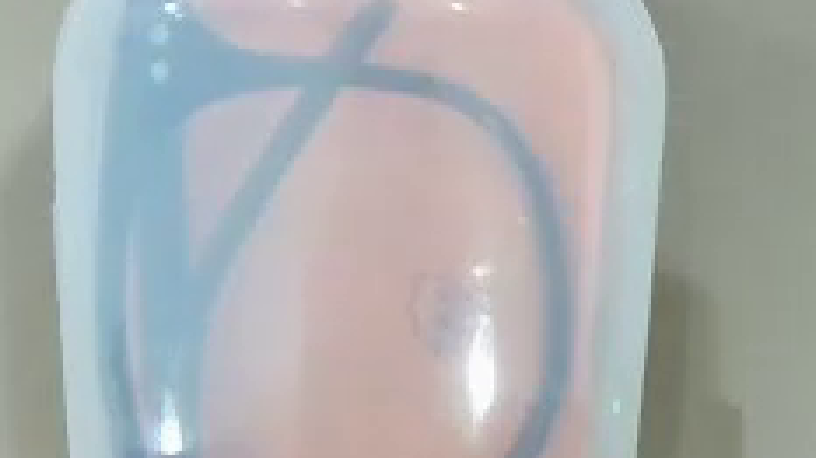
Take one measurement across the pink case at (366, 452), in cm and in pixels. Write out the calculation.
Physical span ≈ 6.4 cm
Edges: (68, 452), (635, 452)
Apparent span = 635 − 68 = 567 px
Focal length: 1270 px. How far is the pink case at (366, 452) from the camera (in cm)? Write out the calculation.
Distance from the camera = focal length × physical span ÷ apparent span = 1270 × 6.4 ÷ 567 = 14.3 cm
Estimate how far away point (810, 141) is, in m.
0.151
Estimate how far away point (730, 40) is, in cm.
14.7
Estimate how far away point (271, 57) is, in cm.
13.0
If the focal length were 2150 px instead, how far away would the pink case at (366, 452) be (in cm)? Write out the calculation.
Distance from the camera = focal length × physical span ÷ apparent span = 2150 × 6.4 ÷ 567 = 24.3 cm
